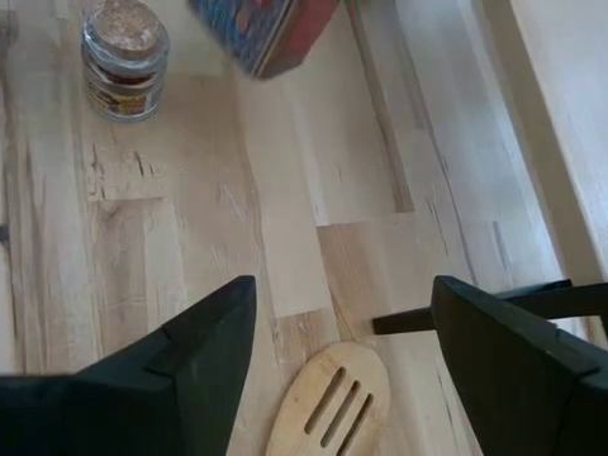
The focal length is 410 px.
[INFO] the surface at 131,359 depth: 6 centimetres
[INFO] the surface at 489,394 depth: 8 centimetres
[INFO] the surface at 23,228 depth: 20 centimetres
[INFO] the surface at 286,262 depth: 26 centimetres
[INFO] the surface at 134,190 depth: 23 centimetres
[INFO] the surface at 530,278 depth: 35 centimetres
